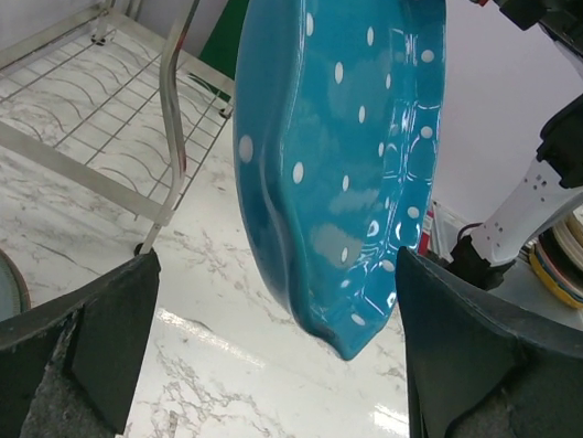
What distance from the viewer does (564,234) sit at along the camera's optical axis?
40.17 inches

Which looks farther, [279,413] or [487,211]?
[487,211]

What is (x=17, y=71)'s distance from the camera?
60.3 centimetres

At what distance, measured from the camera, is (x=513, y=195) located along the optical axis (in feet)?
2.036

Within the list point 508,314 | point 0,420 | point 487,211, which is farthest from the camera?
point 487,211

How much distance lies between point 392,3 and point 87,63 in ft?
2.081

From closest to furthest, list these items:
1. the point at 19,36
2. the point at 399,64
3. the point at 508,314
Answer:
the point at 508,314
the point at 399,64
the point at 19,36

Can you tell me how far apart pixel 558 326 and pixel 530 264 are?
115.3cm

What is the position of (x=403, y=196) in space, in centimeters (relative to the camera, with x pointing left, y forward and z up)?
(-6.6, 25.6, 1.3)

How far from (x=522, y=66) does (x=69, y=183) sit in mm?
831

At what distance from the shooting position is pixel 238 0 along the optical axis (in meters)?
0.751

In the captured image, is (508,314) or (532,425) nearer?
(532,425)

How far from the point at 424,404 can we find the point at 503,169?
3.233 feet

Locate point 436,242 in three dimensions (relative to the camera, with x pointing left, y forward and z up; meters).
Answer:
(-0.306, 0.922, -0.048)

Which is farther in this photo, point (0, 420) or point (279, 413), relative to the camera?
point (279, 413)

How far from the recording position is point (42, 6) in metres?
0.584

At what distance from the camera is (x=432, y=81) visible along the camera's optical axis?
253mm

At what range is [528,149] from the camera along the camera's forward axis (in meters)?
0.944

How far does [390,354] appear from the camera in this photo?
648 millimetres

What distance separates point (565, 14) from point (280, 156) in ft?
1.014

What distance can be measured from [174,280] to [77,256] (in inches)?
4.51

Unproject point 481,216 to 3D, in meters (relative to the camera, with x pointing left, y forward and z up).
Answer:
(-0.464, 1.068, 0.006)

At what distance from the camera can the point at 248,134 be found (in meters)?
0.114
